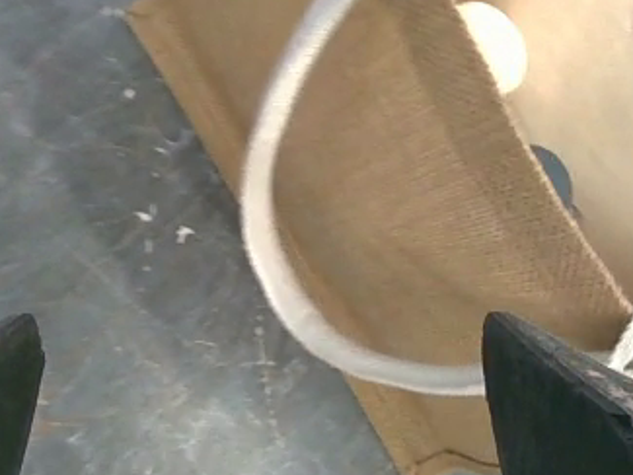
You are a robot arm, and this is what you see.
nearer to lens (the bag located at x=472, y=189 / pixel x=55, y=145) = The bag located at x=472, y=189
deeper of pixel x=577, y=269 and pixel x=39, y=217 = Pixel x=39, y=217
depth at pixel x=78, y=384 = 40.1 centimetres
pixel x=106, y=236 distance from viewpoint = 42.3 centimetres
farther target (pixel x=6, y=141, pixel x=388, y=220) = Pixel x=6, y=141
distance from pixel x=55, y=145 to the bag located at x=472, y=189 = 25.8 centimetres
